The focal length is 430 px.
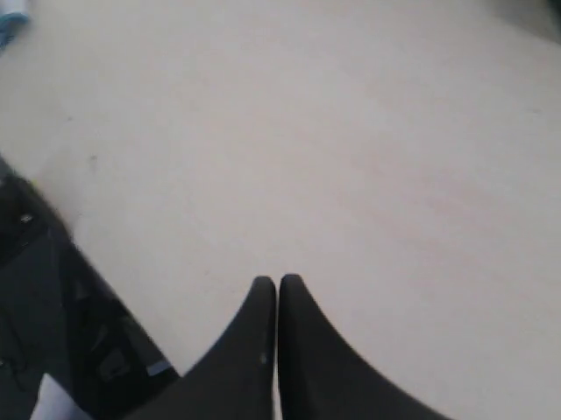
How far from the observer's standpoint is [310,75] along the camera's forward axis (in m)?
0.434

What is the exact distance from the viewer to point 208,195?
43.3 centimetres

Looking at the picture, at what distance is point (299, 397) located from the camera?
6.6 cm

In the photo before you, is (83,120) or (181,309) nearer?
(181,309)

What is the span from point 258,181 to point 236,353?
1.116ft

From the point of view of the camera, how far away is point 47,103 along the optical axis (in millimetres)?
590

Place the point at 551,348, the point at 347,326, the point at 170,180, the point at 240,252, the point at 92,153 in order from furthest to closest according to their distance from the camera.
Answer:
1. the point at 92,153
2. the point at 170,180
3. the point at 240,252
4. the point at 347,326
5. the point at 551,348

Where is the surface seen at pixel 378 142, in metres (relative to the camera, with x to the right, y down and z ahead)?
(0.087, -0.044, 0.381)

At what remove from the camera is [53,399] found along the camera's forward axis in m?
0.404

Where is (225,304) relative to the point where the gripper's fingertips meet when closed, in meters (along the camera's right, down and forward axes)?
(-0.047, 0.069, 0.265)

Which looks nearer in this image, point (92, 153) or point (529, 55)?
point (529, 55)

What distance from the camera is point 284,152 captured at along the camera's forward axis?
1.362 ft

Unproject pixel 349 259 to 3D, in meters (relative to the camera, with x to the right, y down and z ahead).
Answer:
(0.057, 0.056, 0.355)

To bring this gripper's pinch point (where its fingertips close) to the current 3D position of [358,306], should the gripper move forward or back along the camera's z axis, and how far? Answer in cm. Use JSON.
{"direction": "forward", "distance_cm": 21.9}

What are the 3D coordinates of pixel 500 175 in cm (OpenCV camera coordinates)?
(16.9, -1.2, 33.2)

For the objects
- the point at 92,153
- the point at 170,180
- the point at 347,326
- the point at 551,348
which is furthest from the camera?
the point at 92,153

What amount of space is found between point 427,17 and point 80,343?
18.05 inches

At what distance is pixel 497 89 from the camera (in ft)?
1.169

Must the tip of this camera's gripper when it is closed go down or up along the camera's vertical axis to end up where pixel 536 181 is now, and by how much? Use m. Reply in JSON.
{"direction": "up", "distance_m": 0.039}

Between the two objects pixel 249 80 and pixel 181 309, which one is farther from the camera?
pixel 249 80

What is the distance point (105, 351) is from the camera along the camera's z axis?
0.428 m

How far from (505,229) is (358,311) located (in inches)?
4.88

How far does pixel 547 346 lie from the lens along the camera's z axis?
0.283m

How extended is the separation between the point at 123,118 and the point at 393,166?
1.083ft

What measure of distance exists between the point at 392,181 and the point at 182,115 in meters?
0.249

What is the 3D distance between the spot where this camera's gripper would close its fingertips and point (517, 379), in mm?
243

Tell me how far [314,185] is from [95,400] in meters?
0.288
